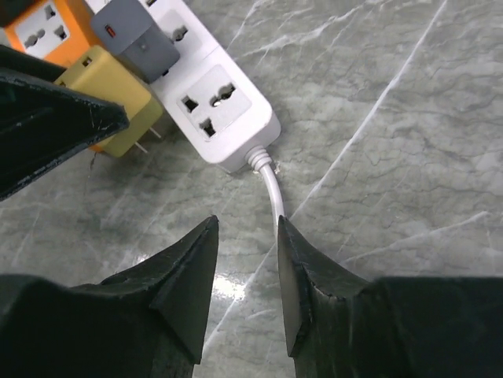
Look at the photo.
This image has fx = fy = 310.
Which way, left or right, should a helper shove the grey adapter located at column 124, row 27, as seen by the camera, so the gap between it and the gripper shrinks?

right

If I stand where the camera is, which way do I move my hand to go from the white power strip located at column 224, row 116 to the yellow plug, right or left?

left

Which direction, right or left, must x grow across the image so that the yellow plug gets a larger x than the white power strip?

left

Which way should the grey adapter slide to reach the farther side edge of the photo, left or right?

right

